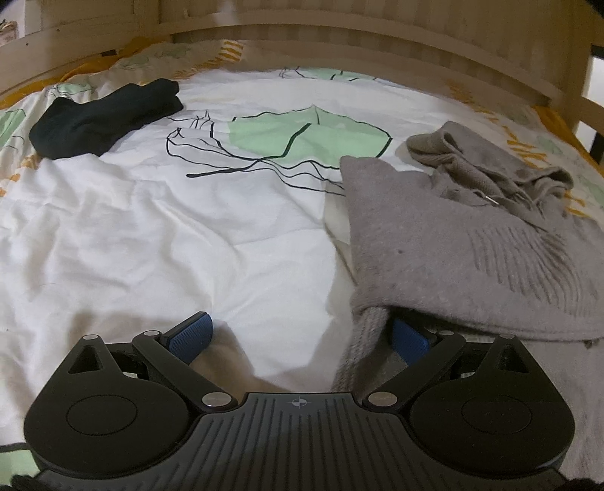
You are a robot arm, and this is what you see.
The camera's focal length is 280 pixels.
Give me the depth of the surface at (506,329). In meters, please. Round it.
Approx. 0.10 m.
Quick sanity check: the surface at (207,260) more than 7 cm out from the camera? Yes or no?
Yes.
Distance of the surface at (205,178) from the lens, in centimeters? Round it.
Approx. 22 cm.
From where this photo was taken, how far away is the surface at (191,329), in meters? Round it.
Approx. 0.11 m.
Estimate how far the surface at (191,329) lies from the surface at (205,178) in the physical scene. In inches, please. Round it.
Approx. 6 in.
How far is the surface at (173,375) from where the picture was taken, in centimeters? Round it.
Approx. 7 cm.
